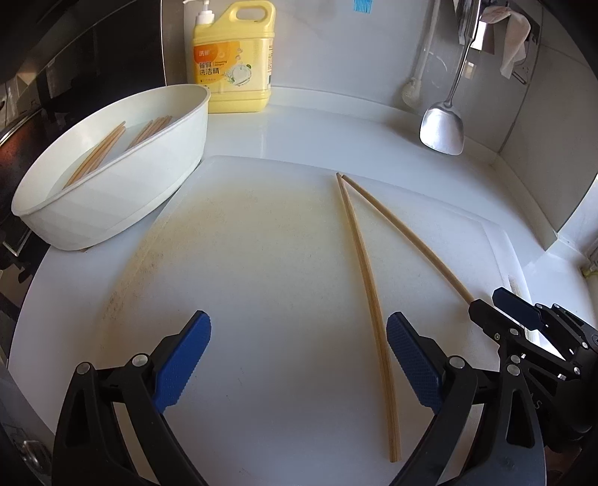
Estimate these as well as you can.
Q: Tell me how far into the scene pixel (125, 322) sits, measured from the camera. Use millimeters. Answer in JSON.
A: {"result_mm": 115}
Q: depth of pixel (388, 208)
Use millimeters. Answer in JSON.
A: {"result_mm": 202}
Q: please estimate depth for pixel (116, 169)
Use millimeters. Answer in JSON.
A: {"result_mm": 117}
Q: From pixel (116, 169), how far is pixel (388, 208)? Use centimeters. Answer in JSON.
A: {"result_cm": 23}
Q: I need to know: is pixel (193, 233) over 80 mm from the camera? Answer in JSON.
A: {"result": true}
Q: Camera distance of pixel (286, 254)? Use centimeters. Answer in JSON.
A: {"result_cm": 16}
